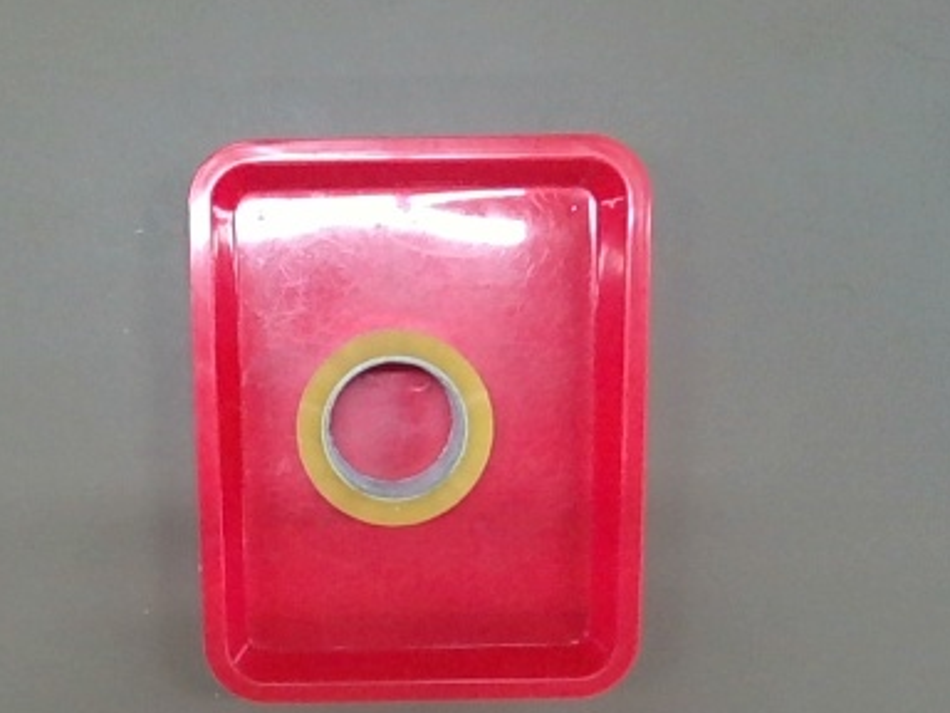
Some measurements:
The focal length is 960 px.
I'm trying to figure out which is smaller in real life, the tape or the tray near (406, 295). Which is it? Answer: the tape
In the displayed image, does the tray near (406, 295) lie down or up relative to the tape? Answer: up
